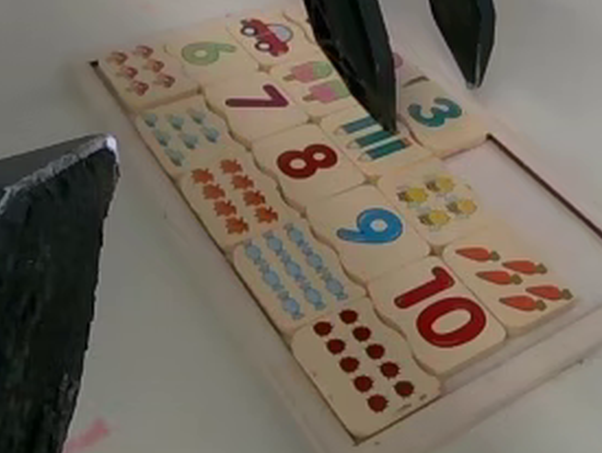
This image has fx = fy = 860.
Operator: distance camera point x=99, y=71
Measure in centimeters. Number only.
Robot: 32.8
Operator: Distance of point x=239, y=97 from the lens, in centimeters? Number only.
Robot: 31.7
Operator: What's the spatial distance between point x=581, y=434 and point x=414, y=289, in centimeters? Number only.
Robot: 6.0
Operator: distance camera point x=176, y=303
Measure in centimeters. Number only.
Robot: 25.4
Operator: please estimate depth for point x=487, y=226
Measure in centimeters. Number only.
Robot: 27.8
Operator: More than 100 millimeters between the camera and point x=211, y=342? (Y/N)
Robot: Y
